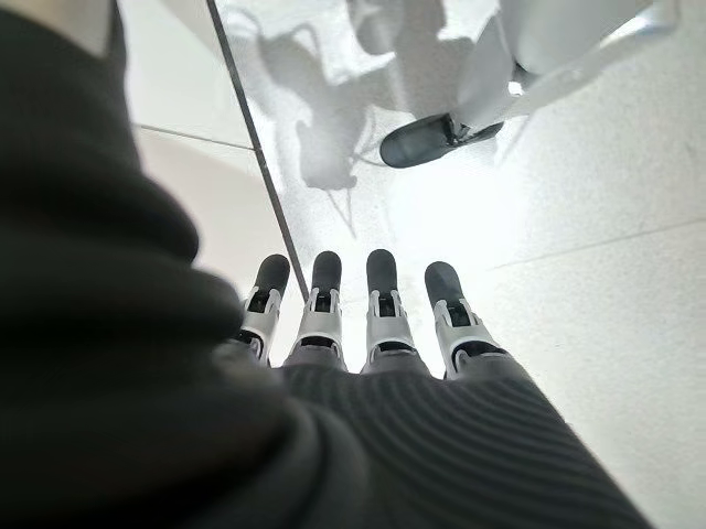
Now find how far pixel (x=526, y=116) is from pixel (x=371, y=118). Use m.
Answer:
0.223
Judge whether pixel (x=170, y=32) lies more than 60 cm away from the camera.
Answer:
no
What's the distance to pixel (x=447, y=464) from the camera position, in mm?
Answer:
52
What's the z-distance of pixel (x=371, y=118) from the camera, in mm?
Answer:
516
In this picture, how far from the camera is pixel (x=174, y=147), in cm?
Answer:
30.4
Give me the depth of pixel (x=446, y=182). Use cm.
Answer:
51.2
